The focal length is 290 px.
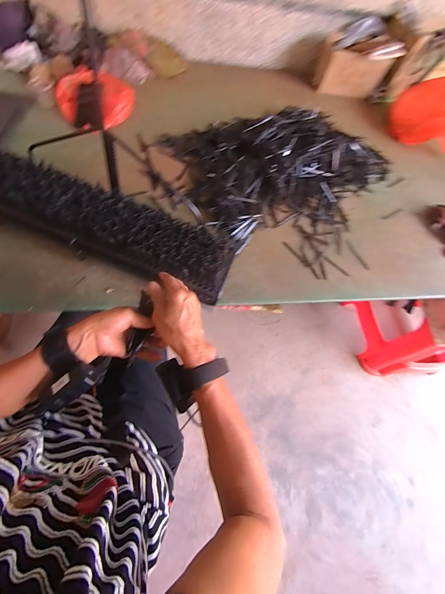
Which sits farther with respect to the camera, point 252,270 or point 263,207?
point 263,207

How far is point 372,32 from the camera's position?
3.197 ft

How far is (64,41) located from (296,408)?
151.7 centimetres

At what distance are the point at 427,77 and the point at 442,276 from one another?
861 mm

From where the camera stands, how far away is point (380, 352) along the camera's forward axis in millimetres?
1141

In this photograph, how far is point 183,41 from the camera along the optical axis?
37.58 inches

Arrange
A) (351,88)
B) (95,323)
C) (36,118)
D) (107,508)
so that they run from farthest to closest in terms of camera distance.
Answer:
(351,88) → (36,118) → (95,323) → (107,508)

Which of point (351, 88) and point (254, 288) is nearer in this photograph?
point (254, 288)

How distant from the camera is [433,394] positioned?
120.7cm

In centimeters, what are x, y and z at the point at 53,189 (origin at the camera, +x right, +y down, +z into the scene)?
(-34.3, -22.6, 54.0)

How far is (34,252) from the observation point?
1.959ft

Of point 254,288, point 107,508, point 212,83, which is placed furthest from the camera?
point 212,83

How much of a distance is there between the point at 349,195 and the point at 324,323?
60.1 cm

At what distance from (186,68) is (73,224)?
82.8cm

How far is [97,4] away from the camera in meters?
0.813

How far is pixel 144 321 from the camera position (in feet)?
1.401

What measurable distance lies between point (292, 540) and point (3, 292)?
1.062m

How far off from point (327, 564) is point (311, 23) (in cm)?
179.5

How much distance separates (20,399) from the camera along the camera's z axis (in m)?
0.370

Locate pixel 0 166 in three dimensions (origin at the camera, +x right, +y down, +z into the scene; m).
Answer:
(-0.456, -0.275, 0.536)

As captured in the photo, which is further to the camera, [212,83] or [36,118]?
[212,83]

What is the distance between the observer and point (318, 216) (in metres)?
0.773

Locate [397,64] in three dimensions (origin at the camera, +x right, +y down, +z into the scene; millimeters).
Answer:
(635, -855, 945)
